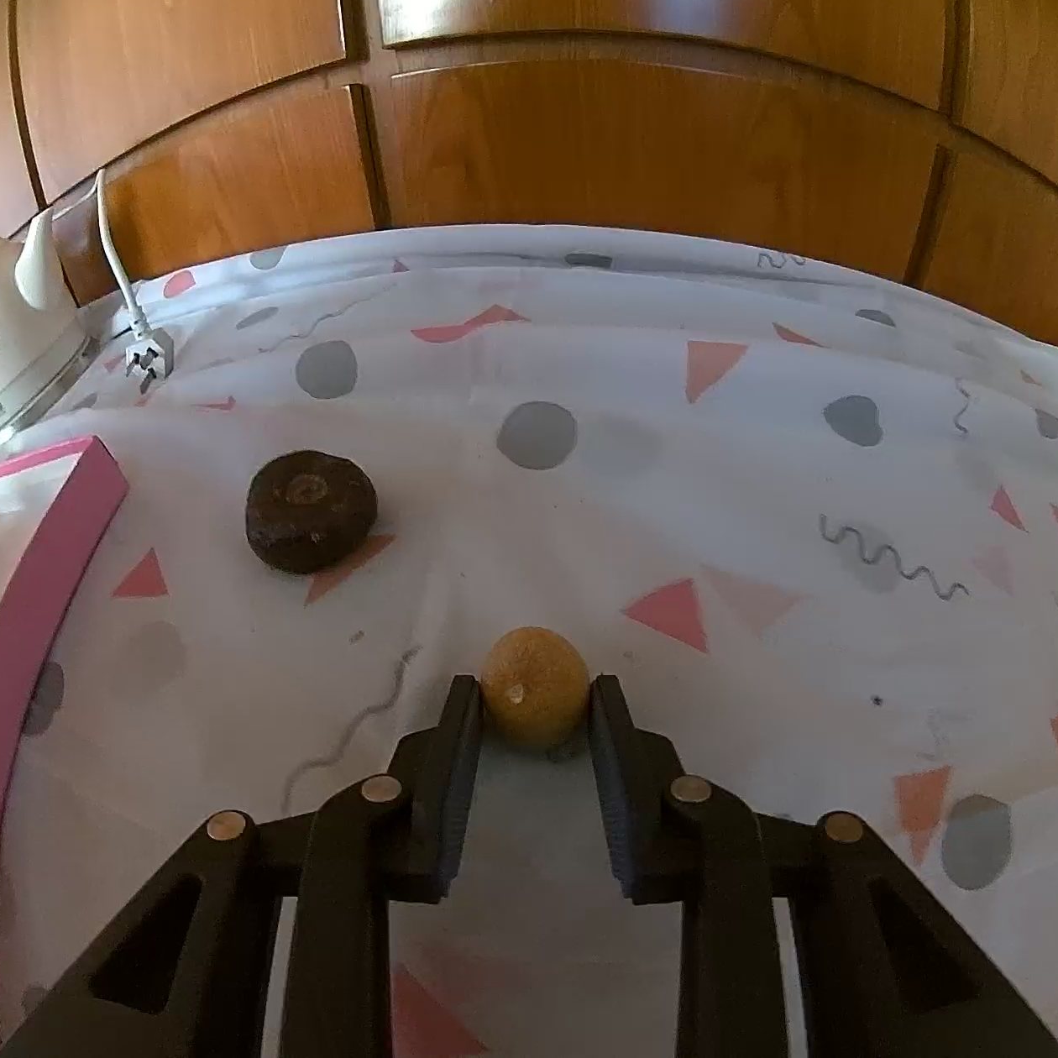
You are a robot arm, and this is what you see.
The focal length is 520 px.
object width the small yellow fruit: 1 in.
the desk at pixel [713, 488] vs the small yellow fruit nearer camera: The small yellow fruit.
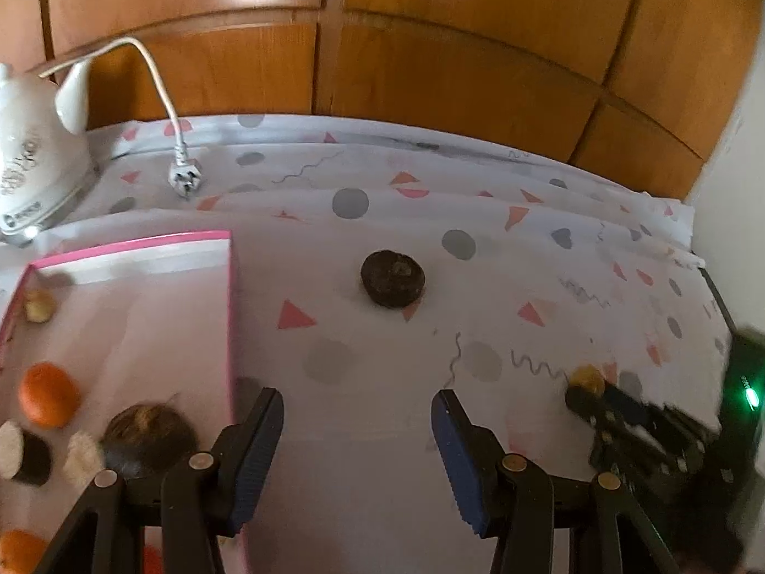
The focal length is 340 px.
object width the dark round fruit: 2 in.
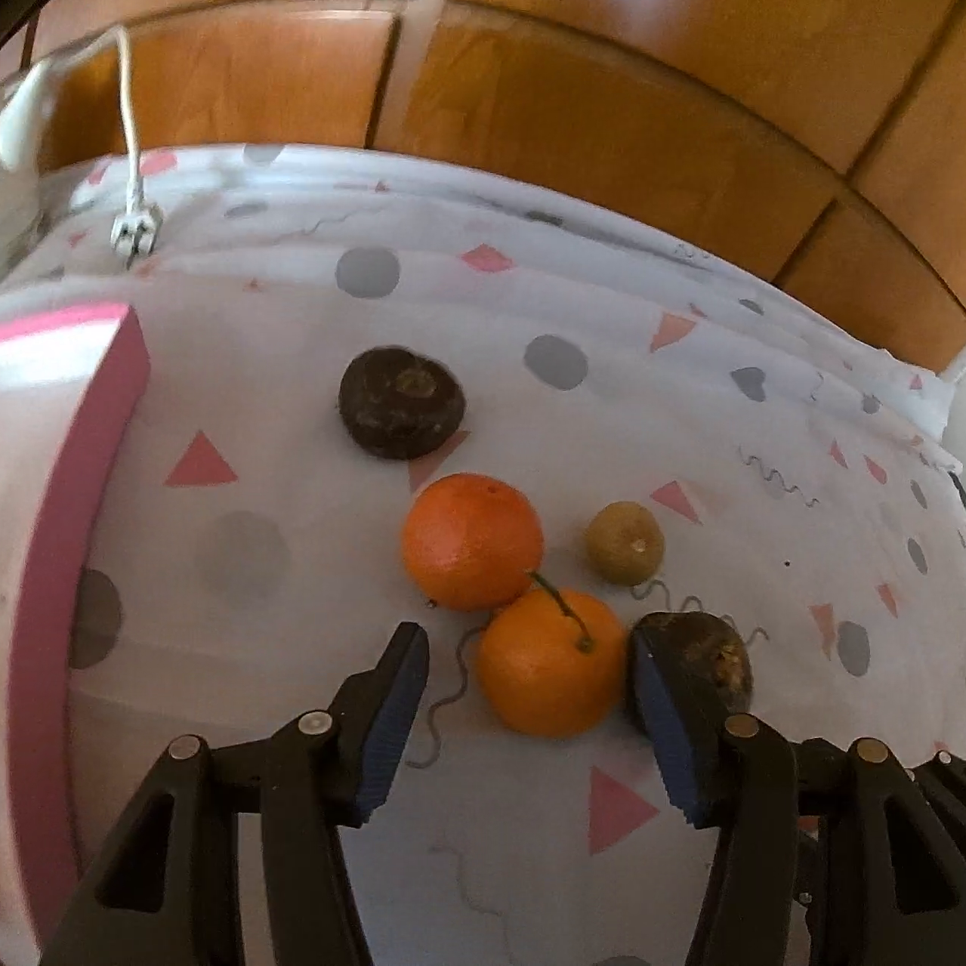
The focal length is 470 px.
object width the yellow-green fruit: 1 in.
